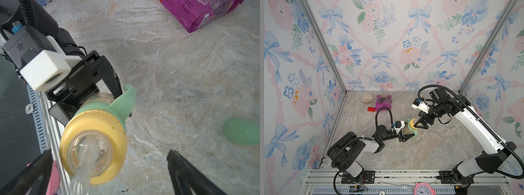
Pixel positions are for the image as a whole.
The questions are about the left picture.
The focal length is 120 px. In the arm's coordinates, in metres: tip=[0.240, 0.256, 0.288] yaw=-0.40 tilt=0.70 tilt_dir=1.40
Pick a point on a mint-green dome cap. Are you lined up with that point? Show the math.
Mint-green dome cap: pixel (243, 131)
Going straight down, the gripper lands at: (114, 156)
Gap right in the image ≈ 0.256 m
Gap up in the image ≈ 0.003 m
Image right, in the arm's axes = (cos(yaw), sin(yaw)) = (cos(-0.40), sin(-0.40)) = (0.921, -0.389)
Image up, in the arm's axes = (-sin(yaw), cos(yaw)) = (0.389, 0.921)
Move = gap right × image right + gap up × image up = 0.256 × (0.921, -0.389) + 0.003 × (0.389, 0.921) = (0.237, -0.097) m
Goal = tip + move = (0.240, 0.256) + (0.237, -0.097) = (0.477, 0.159) m
Length of the move = √(0.237² + (-0.097)²) = 0.256 m
Lined up (within 0.02 m)? 0.256 ≥ 0.02, so no
